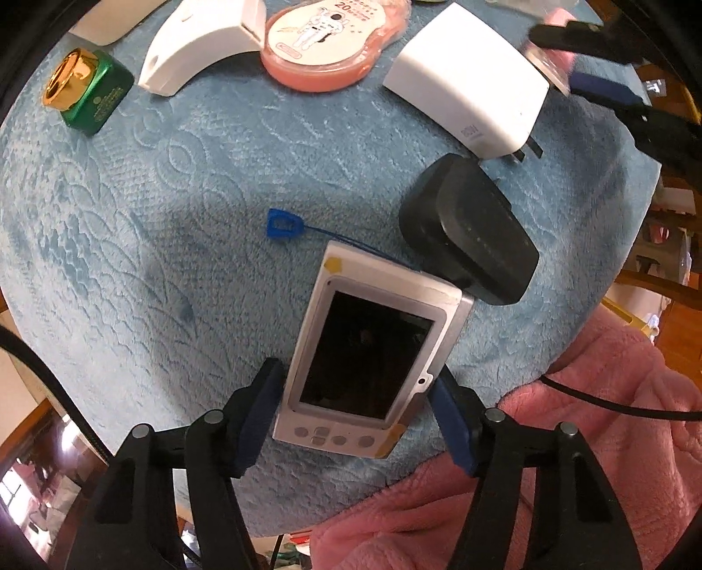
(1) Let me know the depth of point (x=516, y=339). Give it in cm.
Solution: 10.0 cm
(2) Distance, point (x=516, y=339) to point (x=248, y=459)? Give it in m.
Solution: 0.112 m
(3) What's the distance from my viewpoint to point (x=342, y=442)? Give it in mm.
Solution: 97 mm
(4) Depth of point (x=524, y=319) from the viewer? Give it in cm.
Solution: 9.8 cm
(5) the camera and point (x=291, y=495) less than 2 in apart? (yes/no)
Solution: no
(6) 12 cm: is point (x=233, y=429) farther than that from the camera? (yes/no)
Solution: no
